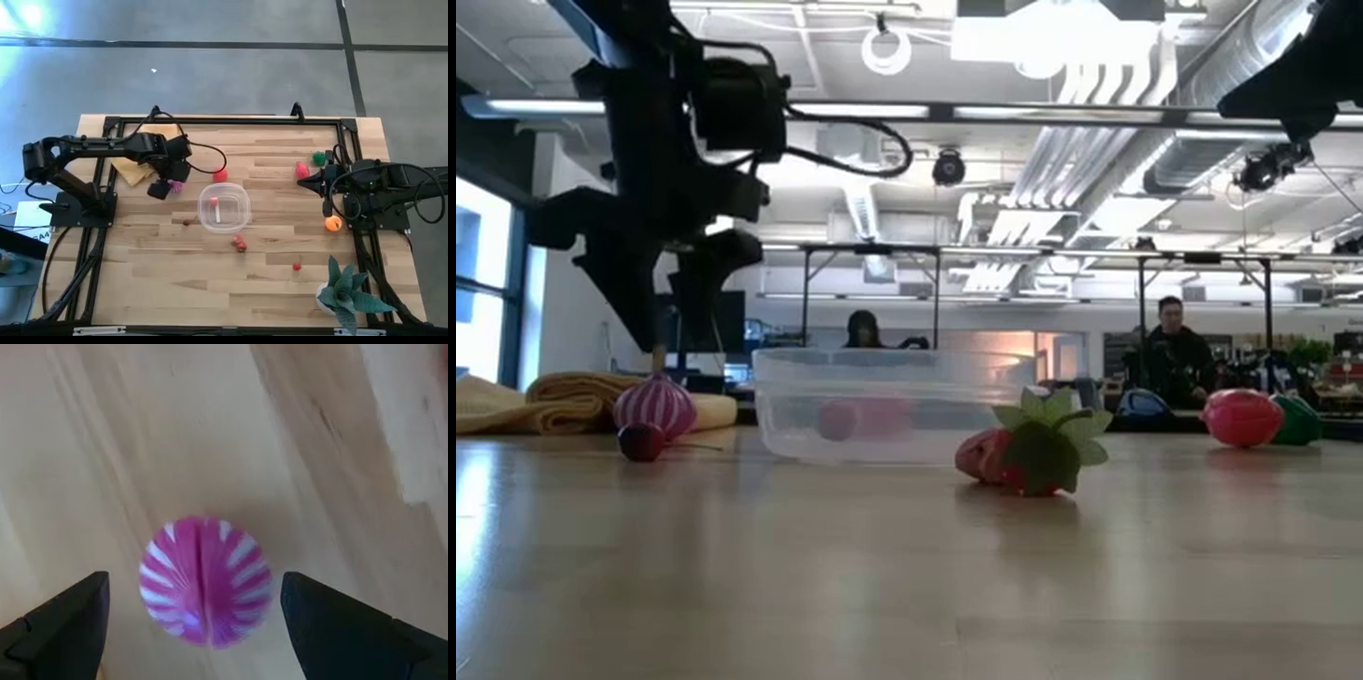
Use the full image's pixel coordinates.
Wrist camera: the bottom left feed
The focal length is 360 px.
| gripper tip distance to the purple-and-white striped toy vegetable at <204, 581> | 14 millimeters. |
